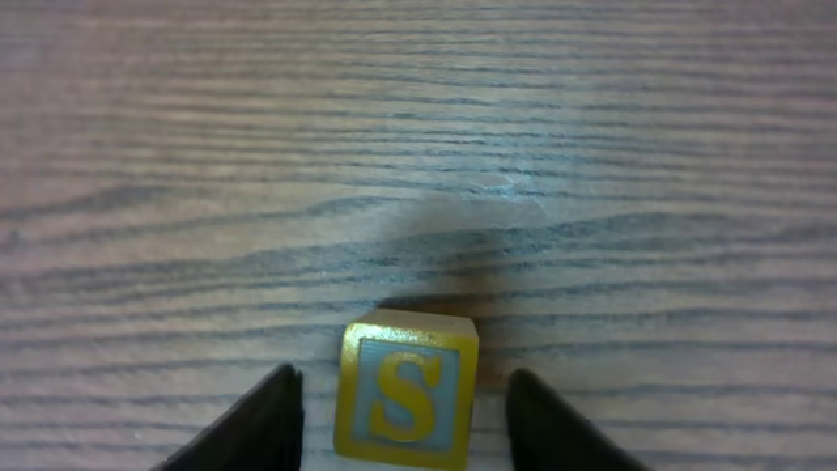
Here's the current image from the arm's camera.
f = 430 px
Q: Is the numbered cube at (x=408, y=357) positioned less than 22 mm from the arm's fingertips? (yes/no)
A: Yes.
